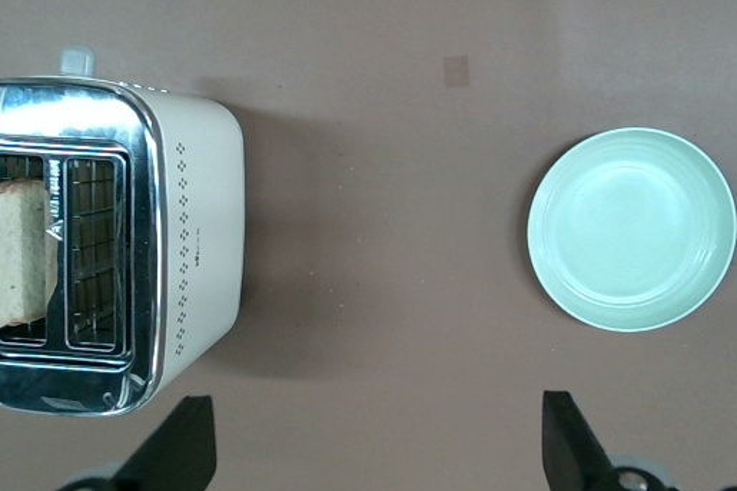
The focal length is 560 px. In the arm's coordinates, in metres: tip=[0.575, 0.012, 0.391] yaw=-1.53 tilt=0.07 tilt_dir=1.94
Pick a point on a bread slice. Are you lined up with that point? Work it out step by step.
Bread slice: pixel (3, 246)
Where the gripper would land: (431, 215)
Error right in the picture: about -0.289 m
Error up in the picture: about 0.010 m (measured parallel to the ground, though from here the point appears below the landing spot)
Picture right, in the arm's axes = (cos(yaw), sin(yaw)) = (cos(-1.53), sin(-1.53)) = (0.041, -0.999)
Picture up, in the arm's axes = (-sin(yaw), cos(yaw)) = (0.999, 0.041)
Move = error right * picture right + error up * picture up = -0.289 * (0.041, -0.999) + 0.010 * (0.999, 0.041) = (-0.002, 0.289) m
Goal = tip + move = (0.575, 0.012) + (-0.002, 0.289) = (0.573, 0.301) m
Distance to move = sqrt((-0.002)^2 + 0.289^2) = 0.289 m
Lined up (within 0.02 m)? 0.289 >= 0.02, so no
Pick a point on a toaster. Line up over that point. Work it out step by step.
Toaster: pixel (136, 162)
Where the gripper would land: (431, 215)
Error right in the picture: about -0.196 m
Error up in the picture: about 0.066 m
Picture right, in the arm's axes = (cos(yaw), sin(yaw)) = (cos(-1.53), sin(-1.53)) = (0.041, -0.999)
Picture up, in the arm's axes = (-sin(yaw), cos(yaw)) = (0.999, 0.041)
Move = error right * picture right + error up * picture up = -0.196 * (0.041, -0.999) + 0.066 * (0.999, 0.041) = (0.058, 0.199) m
Goal = tip + move = (0.575, 0.012) + (0.058, 0.199) = (0.633, 0.211) m
Distance to move = sqrt(0.058^2 + 0.199^2) = 0.207 m
Lined up before moving (within 0.02 m)? 0.207 >= 0.02, so no
